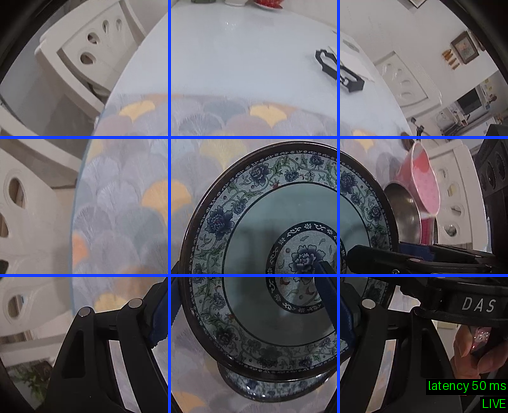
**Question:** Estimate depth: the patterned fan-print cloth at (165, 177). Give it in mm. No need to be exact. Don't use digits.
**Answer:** one hundred ninety-eight millimetres

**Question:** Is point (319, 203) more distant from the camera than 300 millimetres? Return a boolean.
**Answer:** false

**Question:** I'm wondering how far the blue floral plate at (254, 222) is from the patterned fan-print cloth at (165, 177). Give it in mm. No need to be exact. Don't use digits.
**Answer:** one hundred thirty-three millimetres

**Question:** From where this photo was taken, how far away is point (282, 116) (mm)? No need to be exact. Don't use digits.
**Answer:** two hundred sixty millimetres

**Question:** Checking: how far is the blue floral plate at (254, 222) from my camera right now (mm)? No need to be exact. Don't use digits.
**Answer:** one hundred sixteen millimetres

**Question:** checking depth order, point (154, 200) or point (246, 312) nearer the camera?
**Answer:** point (246, 312)

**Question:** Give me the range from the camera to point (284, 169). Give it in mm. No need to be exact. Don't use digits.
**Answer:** one hundred eighteen millimetres

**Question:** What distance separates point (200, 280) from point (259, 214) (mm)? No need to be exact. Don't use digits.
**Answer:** fifty-two millimetres

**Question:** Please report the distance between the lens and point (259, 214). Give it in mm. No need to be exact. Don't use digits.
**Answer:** one hundred seventeen millimetres

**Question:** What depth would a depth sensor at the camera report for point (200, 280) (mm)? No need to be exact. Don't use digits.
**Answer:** one hundred two millimetres

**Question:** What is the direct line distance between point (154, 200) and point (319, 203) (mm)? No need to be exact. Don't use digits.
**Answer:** one hundred sixty-three millimetres

